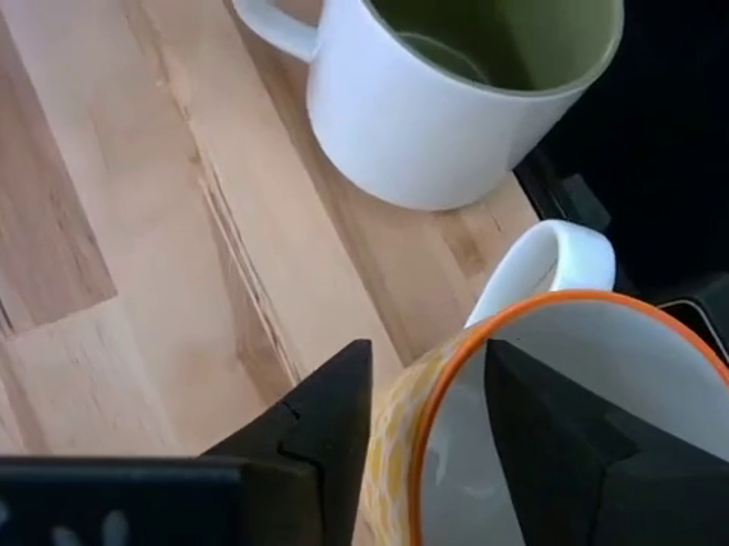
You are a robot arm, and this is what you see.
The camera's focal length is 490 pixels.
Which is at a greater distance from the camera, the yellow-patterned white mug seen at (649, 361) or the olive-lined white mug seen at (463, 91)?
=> the olive-lined white mug
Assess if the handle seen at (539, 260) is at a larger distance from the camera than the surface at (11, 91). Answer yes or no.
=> no
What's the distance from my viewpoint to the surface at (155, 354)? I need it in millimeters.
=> 188 mm
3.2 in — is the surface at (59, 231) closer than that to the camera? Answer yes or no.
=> no
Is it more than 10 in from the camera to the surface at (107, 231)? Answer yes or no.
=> no
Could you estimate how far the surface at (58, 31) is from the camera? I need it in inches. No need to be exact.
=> 8 in
